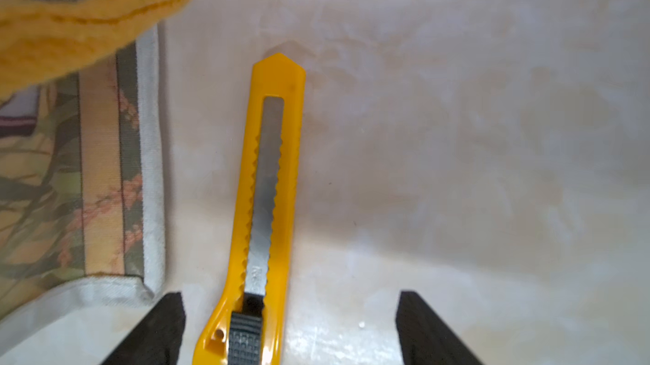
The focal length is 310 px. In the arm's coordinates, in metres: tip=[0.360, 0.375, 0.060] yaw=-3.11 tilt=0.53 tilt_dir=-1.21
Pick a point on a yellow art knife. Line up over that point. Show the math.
Yellow art knife: pixel (270, 209)
Where the gripper would land: (310, 265)
Offset right in the picture ≈ -0.016 m
Offset up in the picture ≈ 0.024 m
Picture right, in the arm's axes = (cos(yaw), sin(yaw)) = (cos(-3.11), sin(-3.11)) = (-1.000, -0.032)
Picture up, in the arm's axes = (-sin(yaw), cos(yaw)) = (0.032, -1.000)
Move = offset right · picture right + offset up · picture up = -0.016 · (-1.000, -0.032) + 0.024 · (0.032, -1.000) = (0.017, -0.023) m
Goal = tip + move = (0.360, 0.375) + (0.017, -0.023) = (0.377, 0.352) m
Distance to move = √(0.017² + (-0.023)²) = 0.029 m
Lined up to begin with (within 0.02 m)? 0.029 ≥ 0.02, so no
